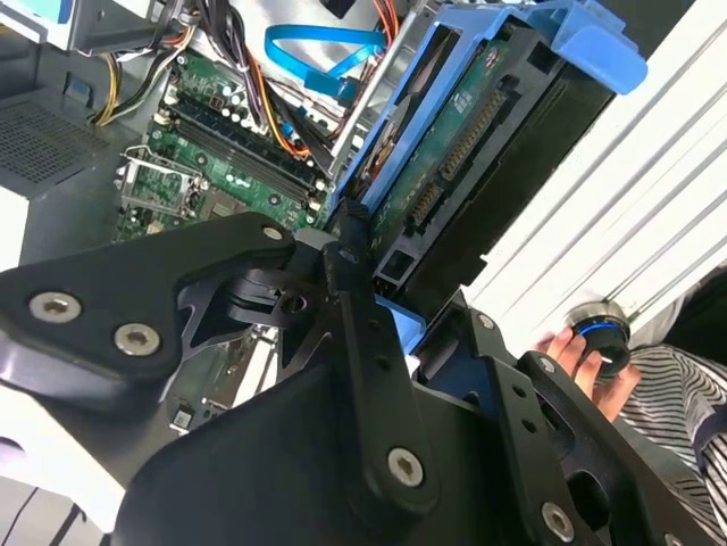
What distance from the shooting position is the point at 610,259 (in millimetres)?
455

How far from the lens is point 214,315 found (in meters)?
0.100

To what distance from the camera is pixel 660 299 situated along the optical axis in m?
0.473

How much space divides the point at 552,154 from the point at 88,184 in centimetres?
36.7

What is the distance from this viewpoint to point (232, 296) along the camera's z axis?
102 mm

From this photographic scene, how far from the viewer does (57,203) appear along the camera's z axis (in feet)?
1.066

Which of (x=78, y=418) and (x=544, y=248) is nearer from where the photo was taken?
(x=78, y=418)

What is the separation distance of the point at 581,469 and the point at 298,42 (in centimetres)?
37.4

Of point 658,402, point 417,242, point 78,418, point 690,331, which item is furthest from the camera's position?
point 658,402

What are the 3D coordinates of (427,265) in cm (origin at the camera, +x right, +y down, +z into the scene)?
(1.8, -0.1, 12.2)

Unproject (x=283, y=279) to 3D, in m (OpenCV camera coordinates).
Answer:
(-0.018, 0.002, 0.106)

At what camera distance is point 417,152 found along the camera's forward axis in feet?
0.436

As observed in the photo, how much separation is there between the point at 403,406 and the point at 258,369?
0.440 meters

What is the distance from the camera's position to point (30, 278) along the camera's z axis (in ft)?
0.217

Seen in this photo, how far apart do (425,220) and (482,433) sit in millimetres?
55

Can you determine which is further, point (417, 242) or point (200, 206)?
point (200, 206)

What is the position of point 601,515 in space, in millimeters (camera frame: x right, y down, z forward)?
(46, 47, 86)

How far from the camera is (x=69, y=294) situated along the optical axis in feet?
0.220

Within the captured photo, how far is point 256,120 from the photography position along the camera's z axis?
0.355 meters

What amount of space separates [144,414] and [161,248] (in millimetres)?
33

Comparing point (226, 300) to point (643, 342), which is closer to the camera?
point (226, 300)

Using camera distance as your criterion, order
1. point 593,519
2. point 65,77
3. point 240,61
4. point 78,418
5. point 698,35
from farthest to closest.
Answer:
point 65,77, point 698,35, point 240,61, point 593,519, point 78,418

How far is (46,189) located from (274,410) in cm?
31.7
